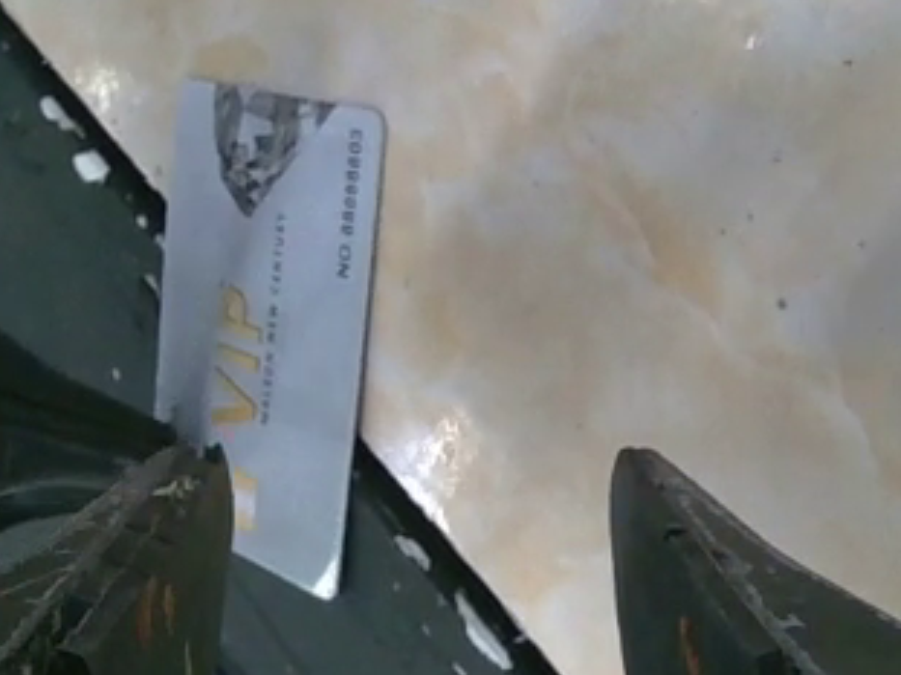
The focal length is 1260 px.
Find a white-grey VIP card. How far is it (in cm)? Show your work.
Position in the image: (276, 169)
Edges: (241, 555), (283, 96)
Span in pixels = sqrt((283 - 241)^2 + (555 - 96)^2) = 461 px
Real span: about 8.5 cm
Distance = focal length * real span / span in pixels = 1260 * 8.5 / 461 = 23.2 cm
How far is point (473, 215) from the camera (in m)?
0.192
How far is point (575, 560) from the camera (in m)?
0.187
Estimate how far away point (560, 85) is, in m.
0.177
